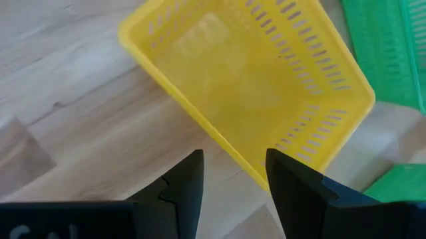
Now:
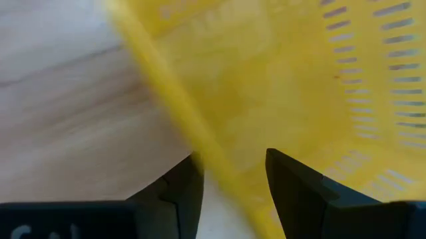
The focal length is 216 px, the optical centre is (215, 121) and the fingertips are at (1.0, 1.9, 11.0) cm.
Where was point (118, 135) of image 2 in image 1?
[144, 123]
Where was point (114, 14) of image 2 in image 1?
[127, 50]
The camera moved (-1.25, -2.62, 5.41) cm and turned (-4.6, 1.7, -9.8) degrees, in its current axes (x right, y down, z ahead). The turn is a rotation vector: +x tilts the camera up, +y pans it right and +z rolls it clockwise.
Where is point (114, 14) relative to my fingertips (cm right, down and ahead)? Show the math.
Same point in image 1: (127, 50)
Lens distortion: small
Without the rotation = (127, 50) rotated by (4.6, -1.7, 9.8) degrees = (132, 14)
Disparity in x = 132 - 114 = 18 px
Pixels from centre = 132 - 215 = -83 px
Depth = (focal length × move right - pixels from centre × move ahead) / disparity = (216 × (-1.25) - (-83) × 5.41) / 18 = (-270 - (-449.03)) / 18 = 179.03 / 18 = 9.9 cm
Right of the camera = (x - centre x) × depth / focal length = (114 - 215) × 9.9 / 216 = -4.6 cm
Down from the camera = (y - centre y) × depth / focal length = (14 - 121) × 9.9 / 216 = -4.9 cm
Offset = (right, down, depth) - fingertips = (-4.6, -4.9, 9.9) - (1.0, 1.9, 11.0) = (-5.6, -6.8, -1.1) cm
Would the fingertips close on that exact spot? no
